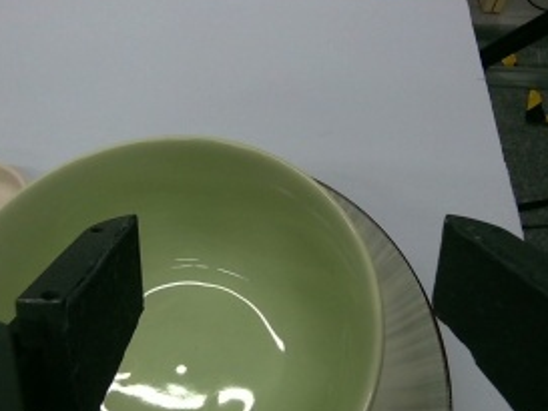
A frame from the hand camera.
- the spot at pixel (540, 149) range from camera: 1.115 meters
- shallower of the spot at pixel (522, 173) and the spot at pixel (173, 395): the spot at pixel (173, 395)
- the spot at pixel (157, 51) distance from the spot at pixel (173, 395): 0.224 meters
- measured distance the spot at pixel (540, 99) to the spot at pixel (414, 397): 1.309 meters
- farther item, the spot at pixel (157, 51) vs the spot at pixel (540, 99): the spot at pixel (540, 99)
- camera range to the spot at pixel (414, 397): 0.149 meters
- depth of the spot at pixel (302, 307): 0.160 meters
